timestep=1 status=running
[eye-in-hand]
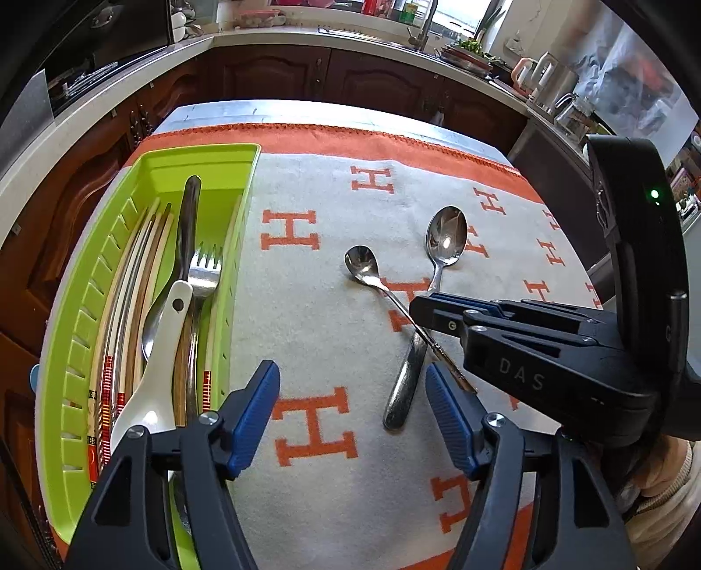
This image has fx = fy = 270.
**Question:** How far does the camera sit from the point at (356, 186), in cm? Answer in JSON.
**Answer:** {"estimate_cm": 25.7}

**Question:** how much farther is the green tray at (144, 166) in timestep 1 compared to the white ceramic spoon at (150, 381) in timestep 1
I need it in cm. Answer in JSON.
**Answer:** {"estimate_cm": 5.5}

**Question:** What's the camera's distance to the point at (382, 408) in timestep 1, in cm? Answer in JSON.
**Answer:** {"estimate_cm": 15.5}

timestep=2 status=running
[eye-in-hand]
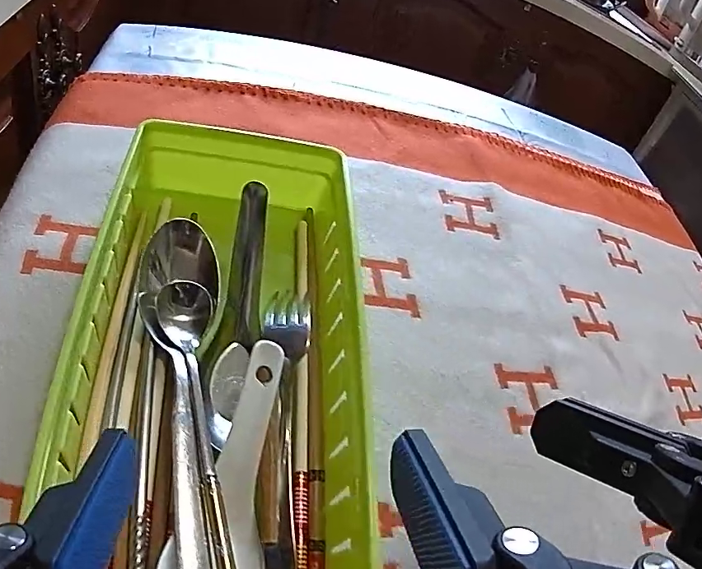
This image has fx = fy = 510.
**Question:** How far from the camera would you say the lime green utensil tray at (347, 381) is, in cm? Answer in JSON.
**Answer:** {"estimate_cm": 20.4}

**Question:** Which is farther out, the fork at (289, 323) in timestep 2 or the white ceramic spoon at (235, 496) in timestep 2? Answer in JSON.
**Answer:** {"estimate": "fork"}

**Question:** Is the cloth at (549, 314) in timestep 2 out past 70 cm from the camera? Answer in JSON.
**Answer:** {"estimate": false}

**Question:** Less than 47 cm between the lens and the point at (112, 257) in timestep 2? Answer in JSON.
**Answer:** {"estimate": true}

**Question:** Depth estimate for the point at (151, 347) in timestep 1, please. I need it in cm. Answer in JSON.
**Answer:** {"estimate_cm": 12.5}

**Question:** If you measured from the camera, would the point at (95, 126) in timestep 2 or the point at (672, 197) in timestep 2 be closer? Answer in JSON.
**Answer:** {"estimate": "point at (95, 126) in timestep 2"}

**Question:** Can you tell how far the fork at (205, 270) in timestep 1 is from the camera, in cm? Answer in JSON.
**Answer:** {"estimate_cm": 14.9}

